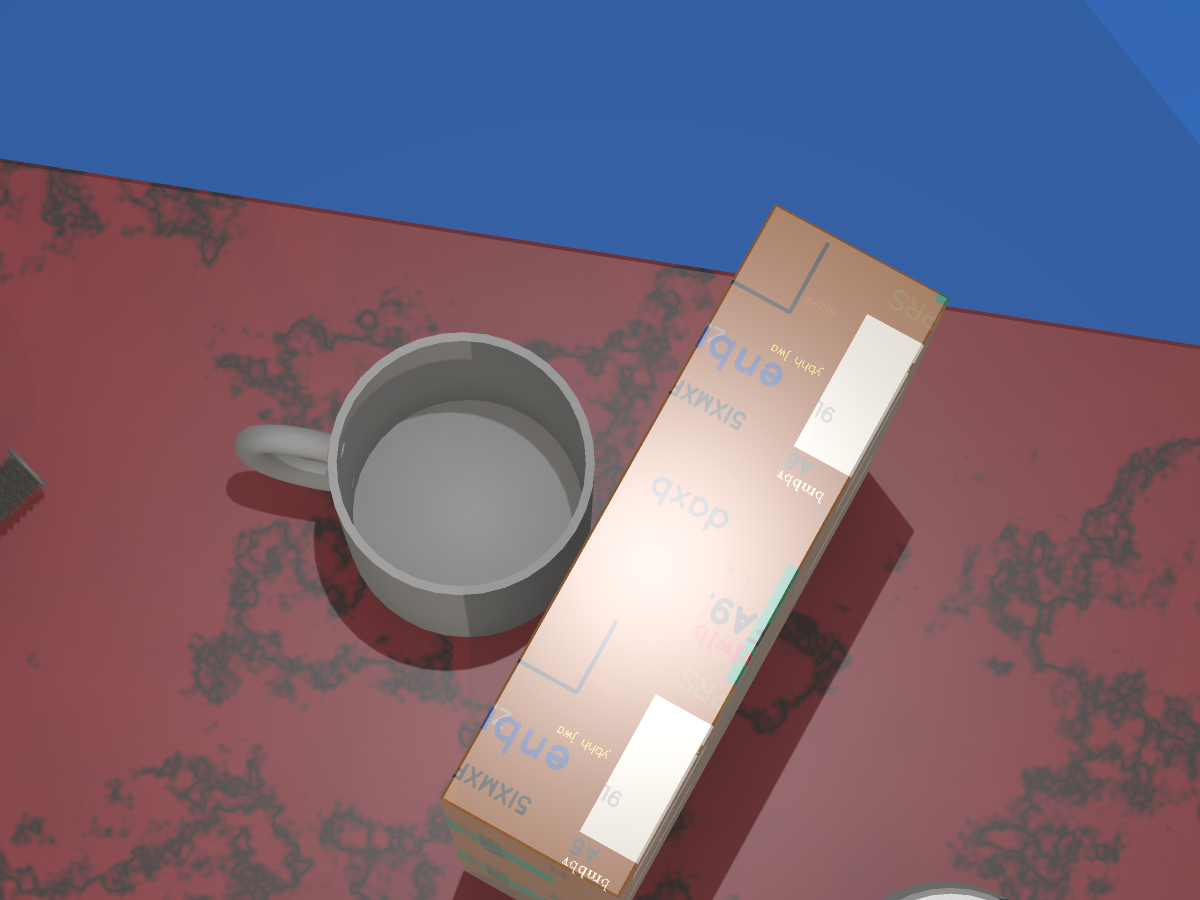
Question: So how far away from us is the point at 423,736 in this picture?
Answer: About 1.36 m

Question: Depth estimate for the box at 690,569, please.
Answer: About 1.08 m

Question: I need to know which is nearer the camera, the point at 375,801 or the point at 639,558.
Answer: The point at 639,558

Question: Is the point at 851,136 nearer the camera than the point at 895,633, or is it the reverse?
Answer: The point at 895,633

